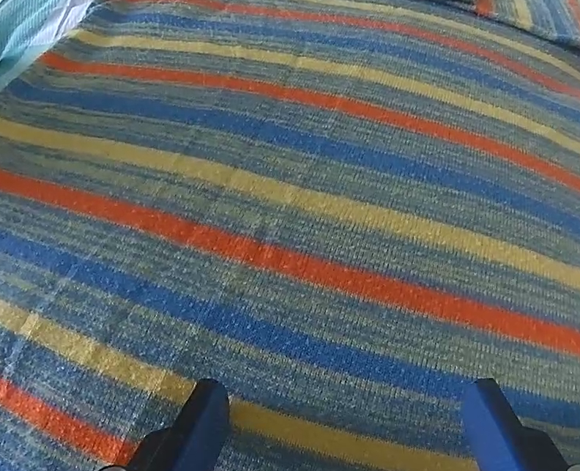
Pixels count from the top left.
ok so the spot at pixel (554, 395) and the spot at pixel (239, 216), which one is further away from the camera in this shot
Answer:
The spot at pixel (239, 216).
ok so the spot at pixel (562, 315) and the spot at pixel (94, 145), which one is further away from the camera in this shot
Answer:
The spot at pixel (94, 145).
how far is it the spot at pixel (38, 234) to the spot at pixel (444, 183)
Answer:
Around 6.5 inches.
What depth would a depth sensor at the camera report for the spot at pixel (38, 234)?
Answer:
Around 6.4 inches.
Length of the straight line joining the spot at pixel (94, 145) and the spot at pixel (554, 395)?
Answer:
Around 8.2 inches.
I want to know how far the spot at pixel (562, 315) is from the spot at pixel (48, 222).
Answer:
Around 7.9 inches.
i need the depth for the spot at pixel (48, 222)
Answer:
Around 6.5 inches.
Give me the range from the camera to the spot at pixel (444, 183).
Answer:
Around 6.8 inches.
